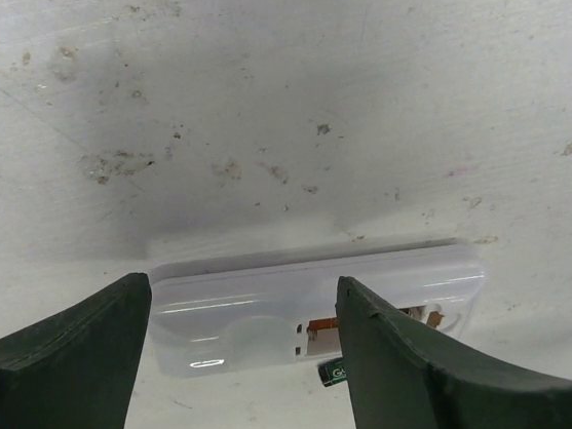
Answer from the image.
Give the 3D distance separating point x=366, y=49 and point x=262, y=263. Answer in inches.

3.3 inches.

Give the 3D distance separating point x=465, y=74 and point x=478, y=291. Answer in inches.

3.3 inches.

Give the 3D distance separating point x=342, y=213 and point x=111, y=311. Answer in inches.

3.5 inches.

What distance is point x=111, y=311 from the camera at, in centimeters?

10.8 centimeters.

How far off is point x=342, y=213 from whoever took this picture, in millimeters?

164 millimeters.

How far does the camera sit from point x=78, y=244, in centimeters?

14.9 centimeters.

